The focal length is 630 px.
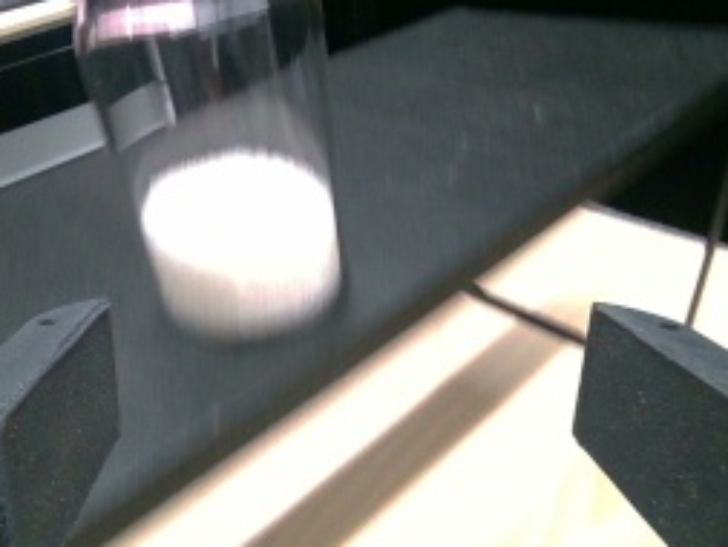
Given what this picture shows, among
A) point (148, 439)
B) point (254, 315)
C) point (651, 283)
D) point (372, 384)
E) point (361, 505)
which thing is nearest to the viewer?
point (148, 439)

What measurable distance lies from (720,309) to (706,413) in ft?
1.532

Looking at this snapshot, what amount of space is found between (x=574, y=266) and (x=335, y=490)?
29.9cm

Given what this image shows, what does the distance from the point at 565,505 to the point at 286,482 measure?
162 mm

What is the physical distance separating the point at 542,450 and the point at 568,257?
0.221m

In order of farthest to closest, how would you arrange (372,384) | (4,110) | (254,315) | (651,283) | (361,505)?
(4,110)
(651,283)
(372,384)
(361,505)
(254,315)

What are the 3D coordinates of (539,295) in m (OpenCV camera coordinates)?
(0.140, 0.018, 0.525)

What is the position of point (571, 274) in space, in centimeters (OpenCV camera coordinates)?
(17.1, 0.2, 54.5)

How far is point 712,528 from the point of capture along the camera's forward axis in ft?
0.260

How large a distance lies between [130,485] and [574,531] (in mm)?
274

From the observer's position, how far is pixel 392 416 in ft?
1.380

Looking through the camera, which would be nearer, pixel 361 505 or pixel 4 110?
pixel 361 505

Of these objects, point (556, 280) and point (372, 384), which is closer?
point (372, 384)

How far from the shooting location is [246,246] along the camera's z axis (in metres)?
0.197

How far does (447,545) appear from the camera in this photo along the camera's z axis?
346mm

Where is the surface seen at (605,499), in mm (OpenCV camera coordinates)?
(135, 128, 366)

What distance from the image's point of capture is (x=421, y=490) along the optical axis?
373mm

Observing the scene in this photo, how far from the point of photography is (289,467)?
388mm

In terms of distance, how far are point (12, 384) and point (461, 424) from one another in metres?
0.369

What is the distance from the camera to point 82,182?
312mm

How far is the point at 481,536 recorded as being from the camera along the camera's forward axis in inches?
13.76

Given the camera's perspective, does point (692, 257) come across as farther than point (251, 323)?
Yes

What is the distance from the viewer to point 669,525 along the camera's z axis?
3.42 inches
